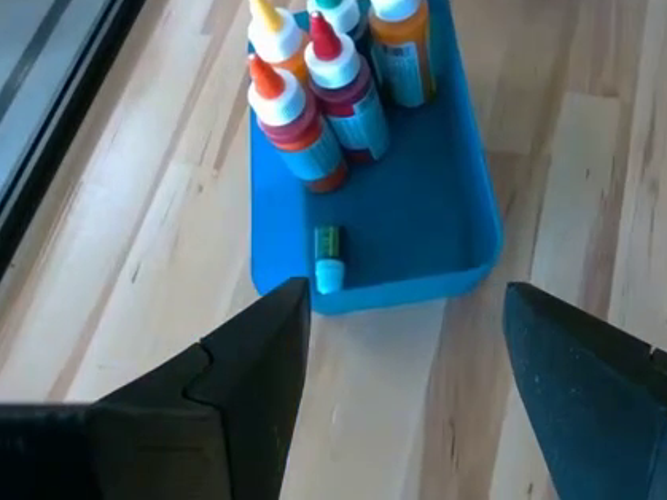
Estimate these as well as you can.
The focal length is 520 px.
Question: Going to the orange bottle near (279,39) and then back again, does the gripper move leftward first, in the camera's view?
Answer: yes

Question: If the robot's rightward approach in the camera view was meant to end in line with the orange bottle near (279,39), which error did it make, overshot or stopped short?
Answer: overshot

